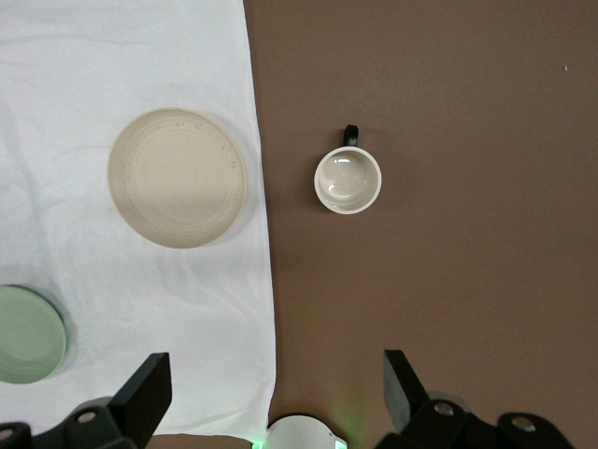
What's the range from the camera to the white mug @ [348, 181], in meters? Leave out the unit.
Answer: 0.585
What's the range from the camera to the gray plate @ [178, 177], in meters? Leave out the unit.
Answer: 0.586
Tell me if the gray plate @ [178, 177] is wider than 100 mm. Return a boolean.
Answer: true
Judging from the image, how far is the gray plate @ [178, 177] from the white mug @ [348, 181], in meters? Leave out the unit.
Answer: 0.274
